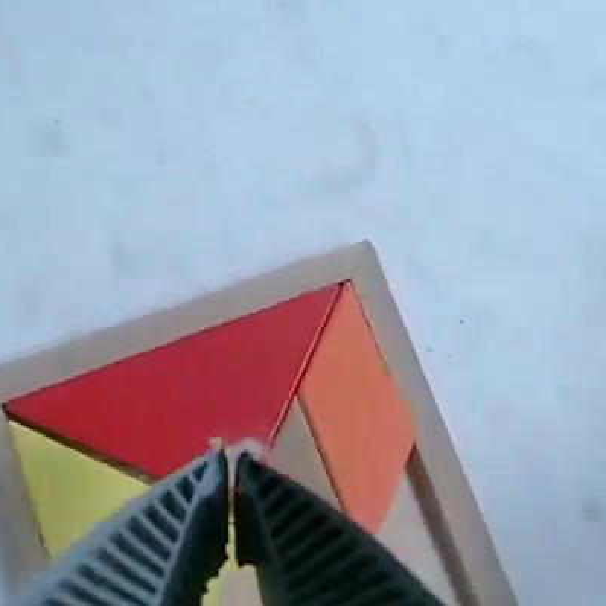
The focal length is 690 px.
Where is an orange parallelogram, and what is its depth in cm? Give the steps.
Location: (360, 414)
Edges: (311, 429), (396, 392)
Span in pixels = √((396 - 311)² + (429 - 392)²) = 93 px
True span ≈ 2.5 cm
Distance from the camera = focal length × true span / span in pixels = 690 × 2.5 / 93 = 18.5 cm
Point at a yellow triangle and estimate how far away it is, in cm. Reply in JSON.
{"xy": [69, 480], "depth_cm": 16.8}
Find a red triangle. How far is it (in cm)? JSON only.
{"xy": [181, 389], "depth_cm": 17.4}
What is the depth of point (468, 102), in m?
0.195
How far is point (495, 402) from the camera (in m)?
0.187
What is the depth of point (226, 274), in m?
0.185
